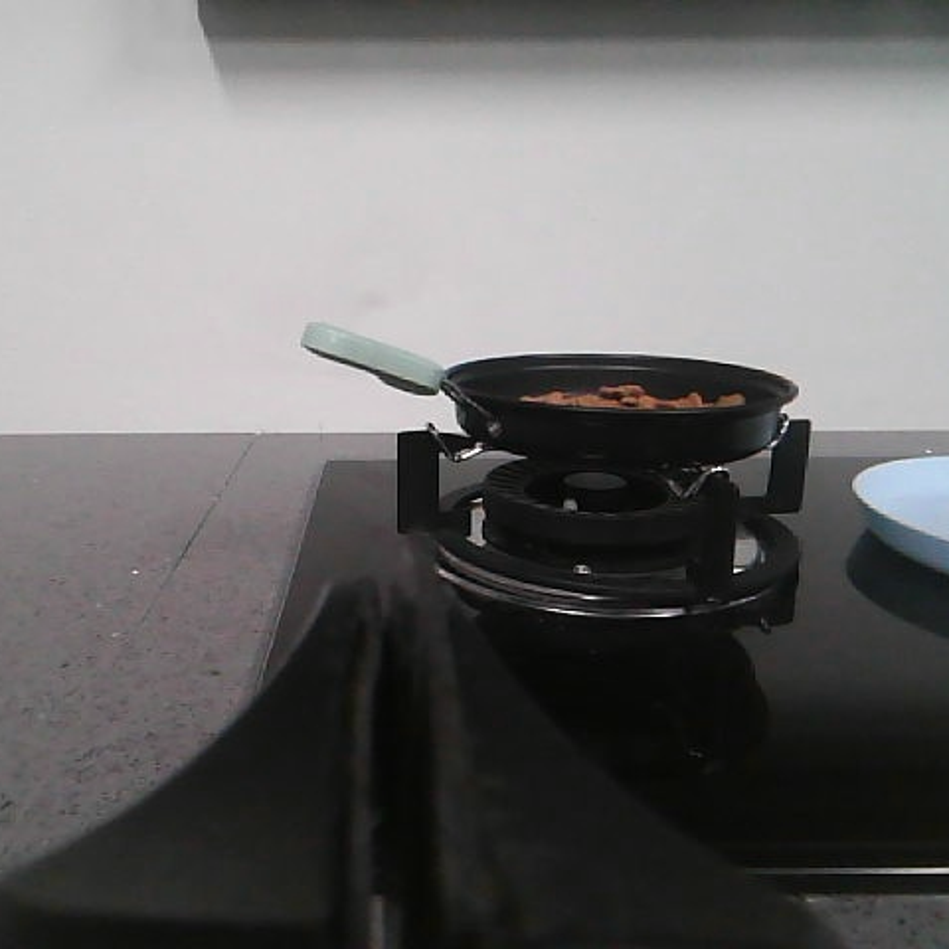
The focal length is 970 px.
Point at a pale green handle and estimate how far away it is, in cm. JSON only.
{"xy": [368, 354], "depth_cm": 39.5}
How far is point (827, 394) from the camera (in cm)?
74.8
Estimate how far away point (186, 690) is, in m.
0.36
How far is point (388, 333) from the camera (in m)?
0.74
